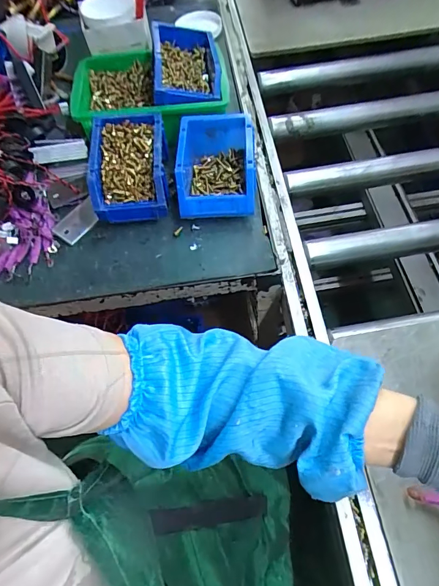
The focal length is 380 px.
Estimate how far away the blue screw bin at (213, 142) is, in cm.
58.4
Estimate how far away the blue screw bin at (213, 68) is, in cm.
63.4
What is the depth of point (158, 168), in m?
0.539
